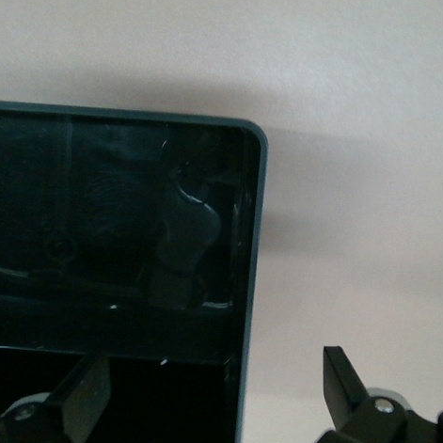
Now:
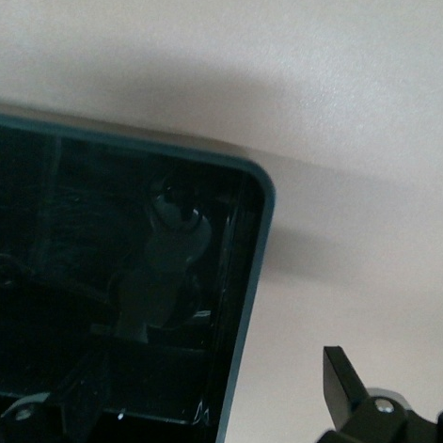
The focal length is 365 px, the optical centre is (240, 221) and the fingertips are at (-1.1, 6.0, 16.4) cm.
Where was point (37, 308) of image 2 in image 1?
[89, 275]
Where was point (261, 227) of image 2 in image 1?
[258, 185]
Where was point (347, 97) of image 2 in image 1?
[321, 74]
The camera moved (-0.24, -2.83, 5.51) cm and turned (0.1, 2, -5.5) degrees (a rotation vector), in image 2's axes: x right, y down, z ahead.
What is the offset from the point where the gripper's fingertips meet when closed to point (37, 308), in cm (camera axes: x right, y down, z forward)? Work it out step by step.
In image 1: (89, 275)
Lens distortion: small
Corrected for the turn = (89, 275) rotated by (-0.1, -2, 5.5) degrees = (69, 261)
Parallax in y = 261 - 308 = -47 px
Pixels from centre = 261 - 221 = 40 px
Depth = (focal length * move down - pixels from centre * move ahead) / parallax = (365 * (-2.83) - 40 * 5.51) / (-47) = (-1032.95 - 220.4) / (-47) = -1253.35 / (-47) = 26.7 cm
Right of the camera ≈ -15.1 cm
Down from the camera ≈ 6.4 cm
From the fingertips = (right, down, depth) - fingertips = (-15.1, 6.4, 26.7) - (-1.1, 6.0, 16.4) = (-14.0, 0.4, 10.3) cm
Would closing now pinch that exact spot? no
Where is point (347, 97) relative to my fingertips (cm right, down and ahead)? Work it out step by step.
In image 1: (321, 74)
Lens distortion: small
Corrected for the turn = (321, 74) rotated by (-0.1, -2, 5.5) degrees = (321, 84)
Parallax in x = 321 - 347 = -26 px
Pixels from centre = 321 - 240 = 81 px
Depth = (focal length * move right - pixels from centre * move ahead) / parallax = (365 * (-0.24) - 81 * 5.51) / (-26) = (-87.6 - 446.31) / (-26) = -533.91 / (-26) = 20.5 cm
Right of the camera = (x - centre x) * depth / focal length = (347 - 240) * 20.5 / 365 = 6.0 cm
Down from the camera = (y - centre y) * depth / focal length = (97 - 221) * 20.5 / 365 = -7.0 cm
From the fingertips = (right, down, depth) - fingertips = (6.0, -7.0, 20.5) - (-1.1, 6.0, 16.4) = (7.1, -13.0, 4.1) cm
Would closing now pinch that exact spot? no
